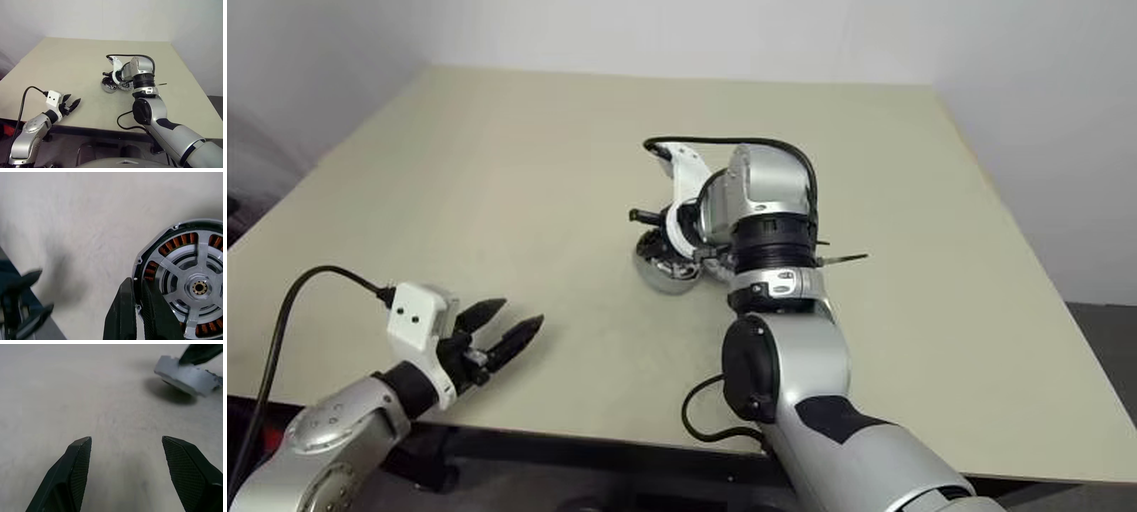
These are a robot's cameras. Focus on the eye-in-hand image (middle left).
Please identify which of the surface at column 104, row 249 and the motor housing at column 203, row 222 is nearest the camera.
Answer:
the motor housing at column 203, row 222
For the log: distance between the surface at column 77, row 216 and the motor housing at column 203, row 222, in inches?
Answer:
approx. 6.5 in
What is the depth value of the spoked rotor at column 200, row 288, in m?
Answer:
approx. 0.088 m
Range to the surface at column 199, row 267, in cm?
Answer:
approx. 8.6 cm
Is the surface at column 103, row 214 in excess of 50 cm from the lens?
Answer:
no
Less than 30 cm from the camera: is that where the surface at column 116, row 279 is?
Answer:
yes
